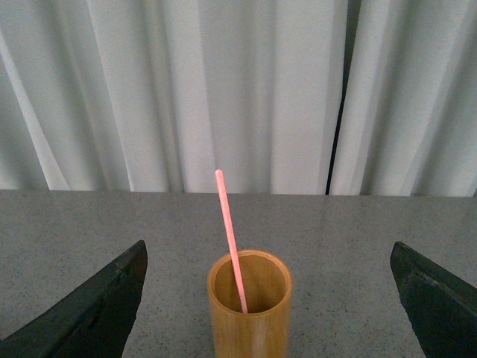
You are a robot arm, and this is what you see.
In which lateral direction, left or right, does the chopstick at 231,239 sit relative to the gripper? Left.
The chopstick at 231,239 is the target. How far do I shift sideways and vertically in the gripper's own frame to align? Left by 16 mm / down by 134 mm.
